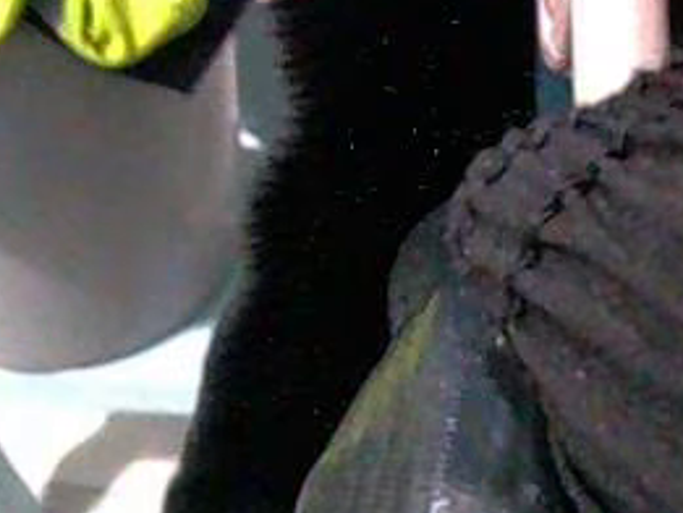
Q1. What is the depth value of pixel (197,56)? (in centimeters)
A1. 56 cm, roughly.

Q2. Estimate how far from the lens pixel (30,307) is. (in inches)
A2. Roughly 28 in from the viewpoint.

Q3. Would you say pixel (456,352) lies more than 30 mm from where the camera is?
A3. yes

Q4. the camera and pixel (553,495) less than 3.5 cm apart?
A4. no

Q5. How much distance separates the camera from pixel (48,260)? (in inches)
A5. It's 27 in away.

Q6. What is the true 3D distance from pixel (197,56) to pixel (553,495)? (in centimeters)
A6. Best guess: 52 cm.

